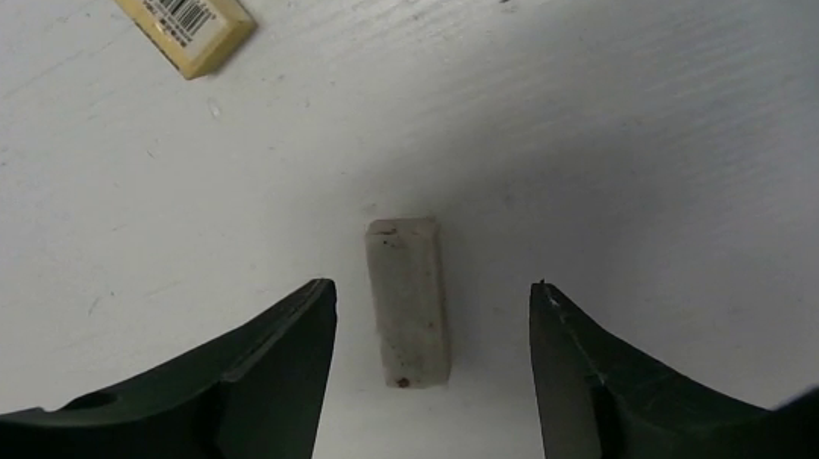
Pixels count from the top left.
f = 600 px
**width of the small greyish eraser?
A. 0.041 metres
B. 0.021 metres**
B

